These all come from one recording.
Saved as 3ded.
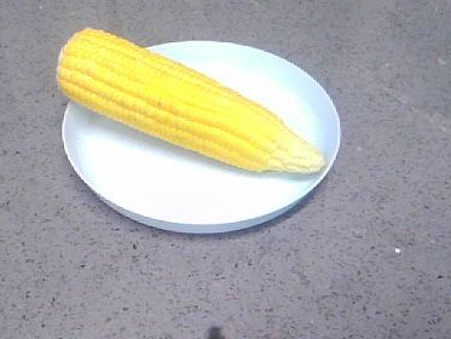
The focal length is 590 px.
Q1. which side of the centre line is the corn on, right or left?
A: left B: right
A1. A

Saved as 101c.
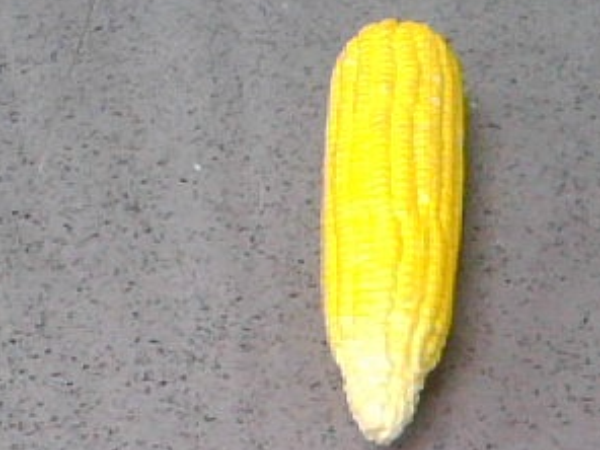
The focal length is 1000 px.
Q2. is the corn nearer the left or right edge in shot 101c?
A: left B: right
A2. B

